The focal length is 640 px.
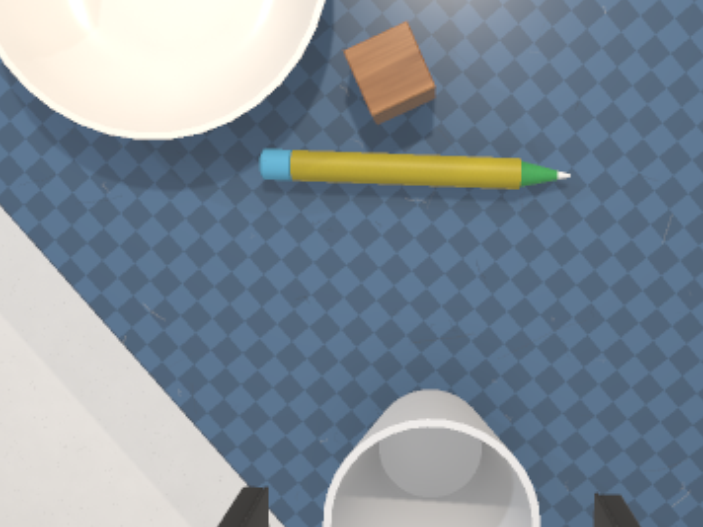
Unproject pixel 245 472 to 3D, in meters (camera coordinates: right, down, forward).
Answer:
(-0.052, 0.105, 0.327)

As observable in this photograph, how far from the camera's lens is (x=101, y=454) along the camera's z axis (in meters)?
1.253

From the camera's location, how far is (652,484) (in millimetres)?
303

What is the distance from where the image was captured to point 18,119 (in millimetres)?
326

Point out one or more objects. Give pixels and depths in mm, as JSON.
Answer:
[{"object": "marker", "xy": [403, 168], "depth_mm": 291}, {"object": "cup", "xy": [431, 514], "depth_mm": 300}, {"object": "cube", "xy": [391, 74], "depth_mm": 273}]

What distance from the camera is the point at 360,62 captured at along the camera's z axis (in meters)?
0.274

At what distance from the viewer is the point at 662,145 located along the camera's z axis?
290mm

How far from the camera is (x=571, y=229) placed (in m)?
0.298

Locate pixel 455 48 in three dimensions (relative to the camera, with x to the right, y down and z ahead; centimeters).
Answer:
(4.9, -10.1, 29.8)

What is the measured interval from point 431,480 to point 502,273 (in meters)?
0.108

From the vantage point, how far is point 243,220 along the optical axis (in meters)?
0.317

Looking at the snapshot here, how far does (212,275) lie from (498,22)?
0.182 metres

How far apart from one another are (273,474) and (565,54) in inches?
9.80

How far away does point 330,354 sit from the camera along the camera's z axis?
0.317 meters
